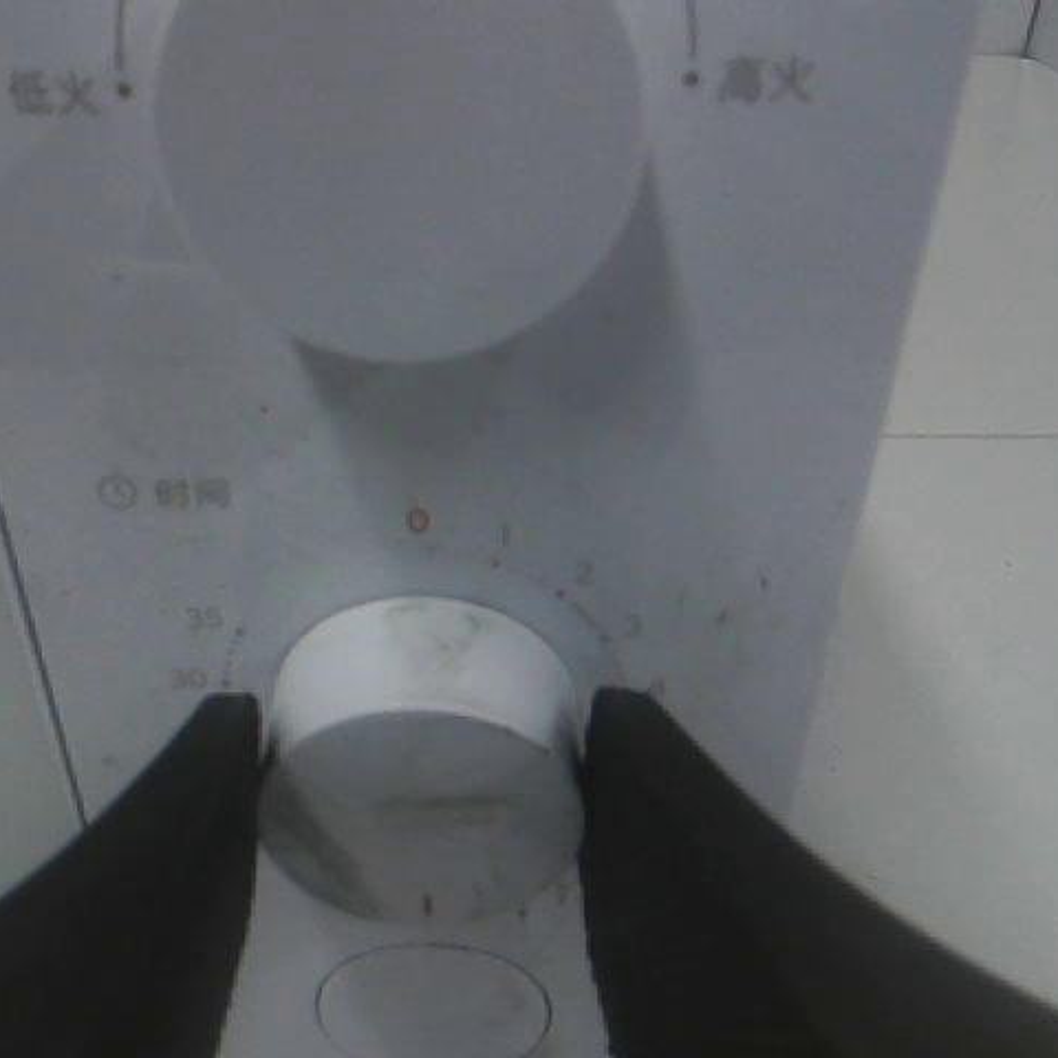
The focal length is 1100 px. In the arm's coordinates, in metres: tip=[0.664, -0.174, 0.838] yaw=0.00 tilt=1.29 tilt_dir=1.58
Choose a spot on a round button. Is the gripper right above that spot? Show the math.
Round button: at (430, 1012)
Going straight down, the gripper lands at: (420, 771)
Error right in the image ≈ 0.002 m
Error up in the image ≈ 0.009 m (measured parallel to the ground, though from here the point appears below the landing spot)
Image right, in the arm's axes = (cos(yaw), sin(yaw)) = (cos(0.00), sin(0.00)) = (1.000, 0.000)
Image up, in the arm's axes = (-sin(yaw), cos(yaw)) = (0.000, 1.000)
Move = error right × image right + error up × image up = 0.002 × (1.000, 0.000) + 0.009 × (0.000, 1.000) = (0.002, 0.009) m
Target = tip + move = (0.664, -0.174) + (0.002, 0.009) = (0.666, -0.165) m
Length of the move = √(0.002² + 0.009²) = 0.009 m
Lined up (within 0.02 m)? 0.009 < 0.02, so yes
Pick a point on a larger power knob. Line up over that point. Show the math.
Larger power knob: at (402, 166)
Going straight down, the gripper lands at: (420, 771)
Error right in the image ≈ -0.002 m
Error up in the image ≈ 0.005 m
Image right, in the arm's axes = (cos(yaw), sin(yaw)) = (cos(0.00), sin(0.00)) = (1.000, 0.000)
Image up, in the arm's axes = (-sin(yaw), cos(yaw)) = (0.000, 1.000)
Move = error right × image right + error up × image up = -0.002 × (1.000, 0.000) + 0.005 × (0.000, 1.000) = (-0.002, 0.005) m
Target = tip + move = (0.664, -0.174) + (-0.002, 0.005) = (0.662, -0.169) m
Length of the move = √((-0.002)² + 0.005²) = 0.005 m
Lined up before the move (within 0.02 m)? 0.005 < 0.02, so yes
